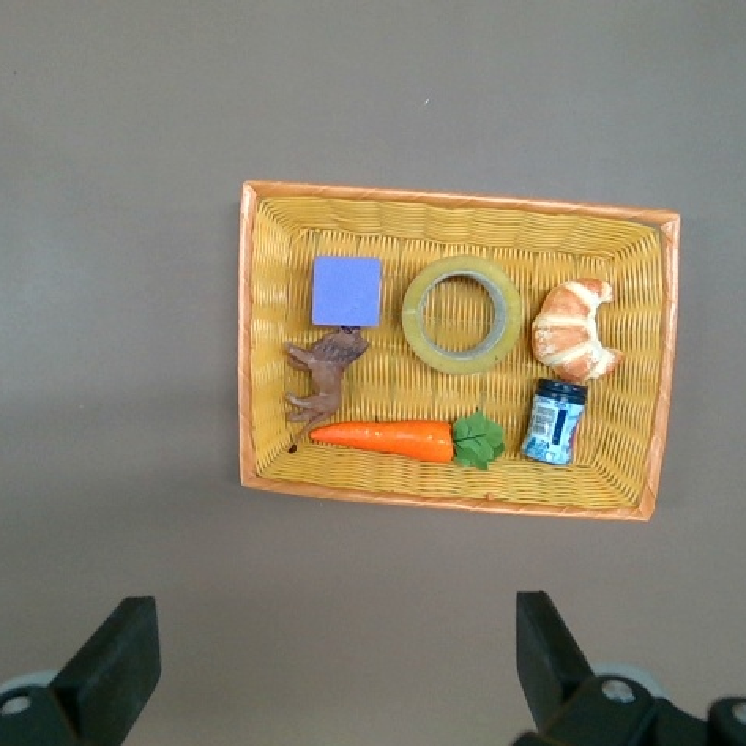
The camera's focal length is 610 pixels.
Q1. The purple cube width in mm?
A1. 59

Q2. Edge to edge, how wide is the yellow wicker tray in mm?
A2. 391

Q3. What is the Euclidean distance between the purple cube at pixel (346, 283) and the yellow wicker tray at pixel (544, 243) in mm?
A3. 195

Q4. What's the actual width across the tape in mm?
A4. 112

